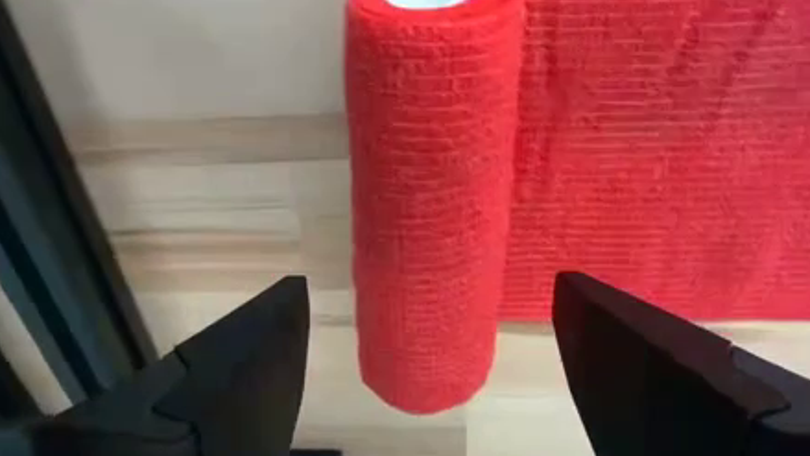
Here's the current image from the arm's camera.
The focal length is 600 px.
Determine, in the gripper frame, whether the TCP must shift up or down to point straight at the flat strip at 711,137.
up
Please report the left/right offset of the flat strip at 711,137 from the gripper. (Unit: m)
right 0.068
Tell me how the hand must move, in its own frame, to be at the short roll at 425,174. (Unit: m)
left 0.003; up 0.023; forward 0.006
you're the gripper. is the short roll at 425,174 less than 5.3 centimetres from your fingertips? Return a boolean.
true
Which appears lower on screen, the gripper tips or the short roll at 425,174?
the gripper tips
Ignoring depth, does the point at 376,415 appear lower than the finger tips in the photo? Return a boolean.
true
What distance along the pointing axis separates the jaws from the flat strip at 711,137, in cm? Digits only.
4.2
